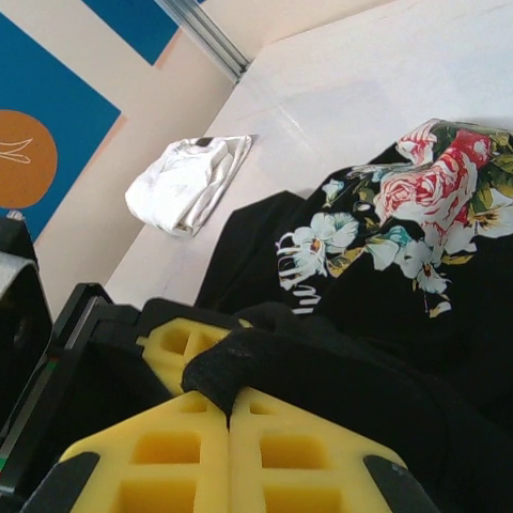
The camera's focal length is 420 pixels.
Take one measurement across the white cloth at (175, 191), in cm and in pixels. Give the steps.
Physical size ≈ 16.7 cm
Edge pixels: (154, 224), (211, 138)
Apparent size = sqrt((211 - 154)^2 + (224 - 138)^2) = 103 px
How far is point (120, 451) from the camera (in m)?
0.064
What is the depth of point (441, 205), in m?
0.274
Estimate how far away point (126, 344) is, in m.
0.151
